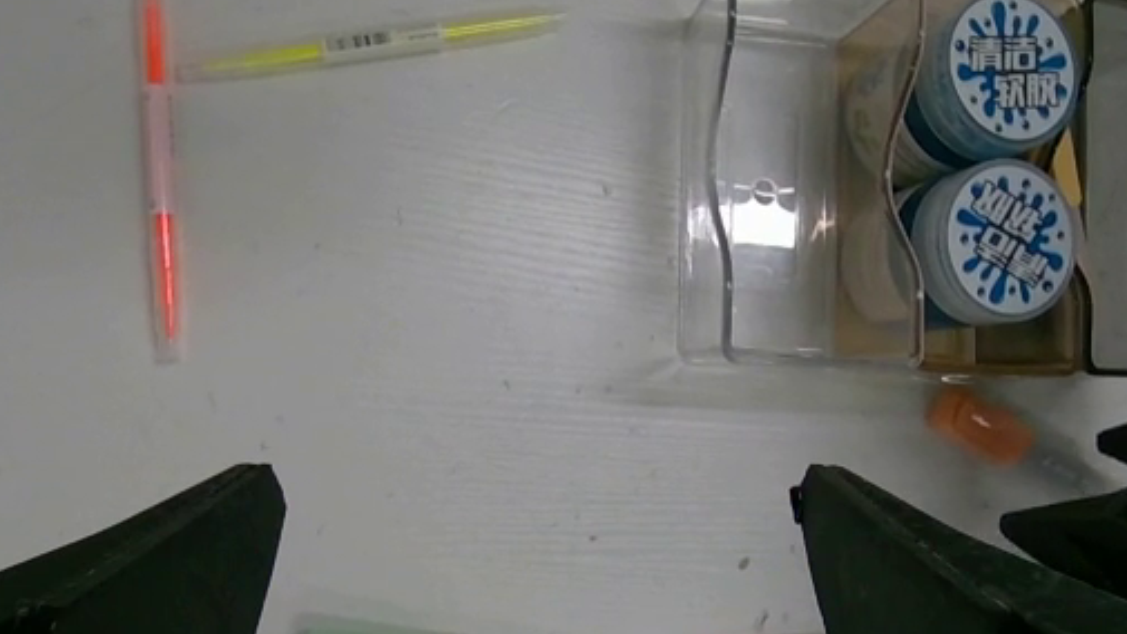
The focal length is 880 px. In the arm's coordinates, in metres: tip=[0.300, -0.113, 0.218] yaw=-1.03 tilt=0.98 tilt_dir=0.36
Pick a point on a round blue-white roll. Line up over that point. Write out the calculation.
Round blue-white roll: pixel (996, 90)
Going straight down, the gripper lands at: (425, 460)
Gap right in the image ≈ 0.213 m
Gap up in the image ≈ 0.143 m
Image right, in the arm's axes = (cos(yaw), sin(yaw)) = (cos(-1.03), sin(-1.03)) = (0.515, -0.857)
Image up, in the arm's axes = (-sin(yaw), cos(yaw)) = (0.857, 0.515)
Move = gap right × image right + gap up × image up = 0.213 × (0.515, -0.857) + 0.143 × (0.857, 0.515) = (0.232, -0.109) m
Goal = tip + move = (0.300, -0.113) + (0.232, -0.109) = (0.532, -0.222) m
Distance to move = √(0.232² + (-0.109)²) = 0.256 m
Lined up before moving (within 0.02 m)? 0.256 ≥ 0.02, so no
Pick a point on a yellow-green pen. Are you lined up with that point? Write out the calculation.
Yellow-green pen: pixel (391, 41)
Going straight down, the gripper lands at: (425, 460)
Gap right in the image ≈ -0.015 m
Gap up in the image ≈ 0.168 m
Image right, in the arm's axes = (cos(yaw), sin(yaw)) = (cos(-1.03), sin(-1.03)) = (0.515, -0.857)
Image up, in the arm's axes = (-sin(yaw), cos(yaw)) = (0.857, 0.515)
Move = gap right × image right + gap up × image up = -0.015 × (0.515, -0.857) + 0.168 × (0.857, 0.515) = (0.136, 0.099) m
Goal = tip + move = (0.300, -0.113) + (0.136, 0.099) = (0.436, -0.014) m
Distance to move = √(0.136² + 0.099²) = 0.168 m
Lined up (within 0.02 m)? 0.168 ≥ 0.02, so no
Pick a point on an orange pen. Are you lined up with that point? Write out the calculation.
Orange pen: pixel (157, 128)
Going straight down, the gripper lands at: (425, 460)
Gap right in the image ≈ -0.100 m
Gap up in the image ≈ 0.124 m
Image right, in the arm's axes = (cos(yaw), sin(yaw)) = (cos(-1.03), sin(-1.03)) = (0.515, -0.857)
Image up, in the arm's axes = (-sin(yaw), cos(yaw)) = (0.857, 0.515)
Move = gap right × image right + gap up × image up = -0.100 × (0.515, -0.857) + 0.124 × (0.857, 0.515) = (0.055, 0.150) m
Goal = tip + move = (0.300, -0.113) + (0.055, 0.150) = (0.355, 0.037) m
Distance to move = √(0.055² + 0.150²) = 0.160 m
Lined up (within 0.02 m)? 0.160 ≥ 0.02, so no
